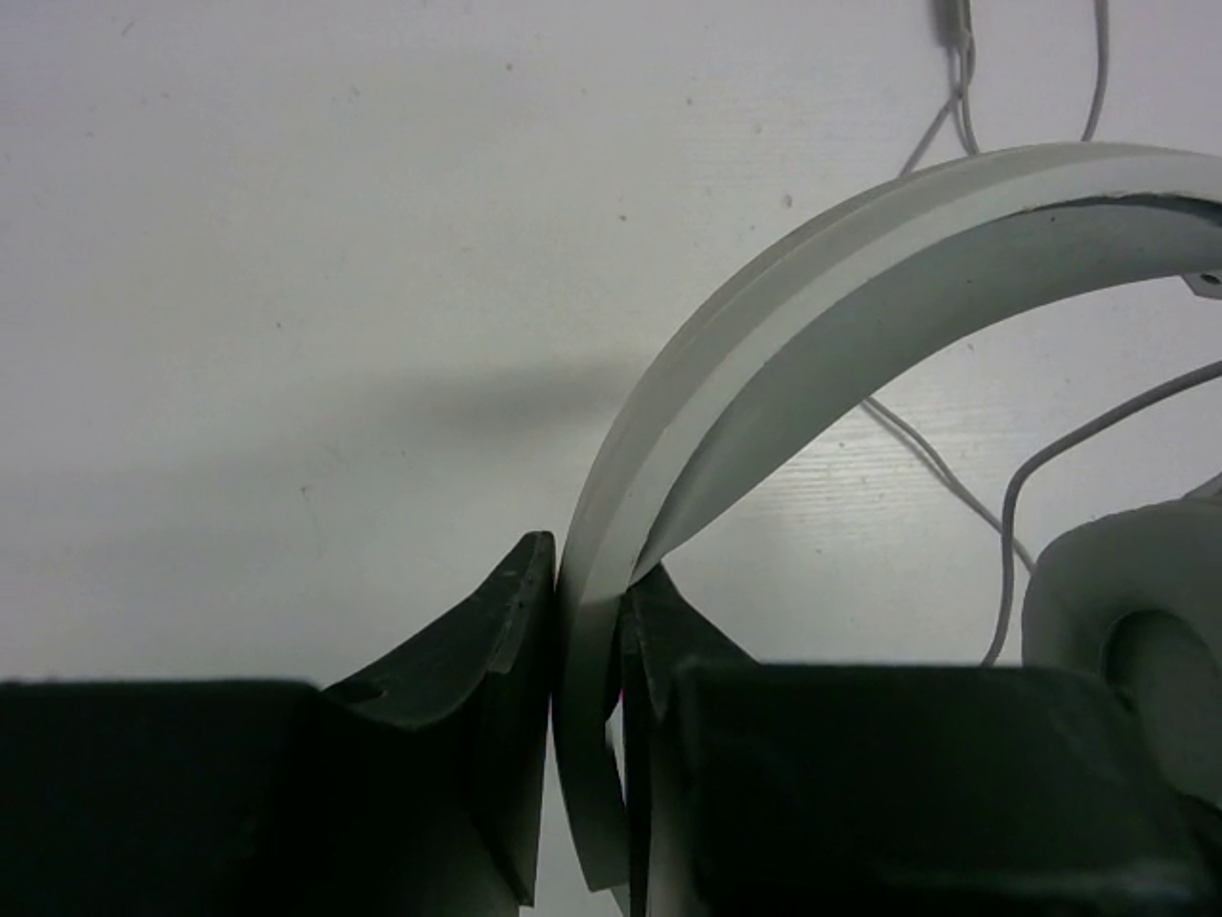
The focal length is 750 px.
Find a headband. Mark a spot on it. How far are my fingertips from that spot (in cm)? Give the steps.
Where the fingertips would meet: at (586, 550), depth ≈ 14.9 cm
Headband: at (860, 249), depth ≈ 10.3 cm
Ahead = object depth - fingertip depth = 10.3 - 14.9 = -4.6 cm
Right of the fingertips ≈ 4.0 cm
Down from the fingertips ≈ -4.7 cm
Straight-line distance = √(ahead² + right² + down²) = √((-4.6)² + 4.0² + (-4.7)²) = 7.7 cm
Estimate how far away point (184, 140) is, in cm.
41.3
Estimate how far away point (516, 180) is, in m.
0.427
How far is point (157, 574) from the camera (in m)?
0.406
